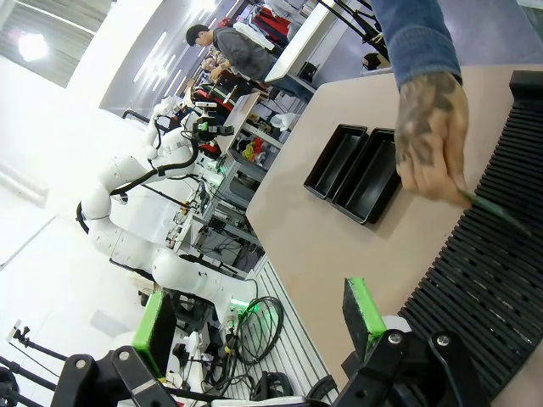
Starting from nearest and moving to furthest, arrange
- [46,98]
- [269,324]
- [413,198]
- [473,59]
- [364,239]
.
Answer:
[413,198], [364,239], [269,324], [473,59], [46,98]

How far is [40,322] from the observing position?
2224 millimetres

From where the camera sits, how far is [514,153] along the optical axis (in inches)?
11.75

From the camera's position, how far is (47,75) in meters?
3.193

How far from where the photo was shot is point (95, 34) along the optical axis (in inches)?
125.47

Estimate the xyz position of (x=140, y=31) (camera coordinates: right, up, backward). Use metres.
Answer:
(-1.775, 2.399, -3.380)

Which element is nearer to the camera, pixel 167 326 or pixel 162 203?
pixel 167 326

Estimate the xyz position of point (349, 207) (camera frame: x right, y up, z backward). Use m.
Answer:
(0.156, 0.006, -0.615)

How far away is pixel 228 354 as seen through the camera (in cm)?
102.4

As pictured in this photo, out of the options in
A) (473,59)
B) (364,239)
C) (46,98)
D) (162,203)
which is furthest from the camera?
(46,98)

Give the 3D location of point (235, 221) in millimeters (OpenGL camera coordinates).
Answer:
(-383, -120, -3158)

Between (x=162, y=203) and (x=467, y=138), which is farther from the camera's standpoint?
(x=162, y=203)

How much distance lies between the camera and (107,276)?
3473mm

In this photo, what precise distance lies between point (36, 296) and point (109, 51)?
319.0cm

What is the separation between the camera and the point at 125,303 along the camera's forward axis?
329.1cm

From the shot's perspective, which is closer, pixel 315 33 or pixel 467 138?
pixel 467 138

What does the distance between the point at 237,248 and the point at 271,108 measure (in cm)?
238.3

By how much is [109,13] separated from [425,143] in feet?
14.897

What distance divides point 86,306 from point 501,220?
3595mm

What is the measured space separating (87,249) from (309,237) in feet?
13.040

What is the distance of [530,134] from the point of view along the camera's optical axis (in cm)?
27.9

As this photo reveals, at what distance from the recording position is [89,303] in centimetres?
289.5

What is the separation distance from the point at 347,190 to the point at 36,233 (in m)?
4.175
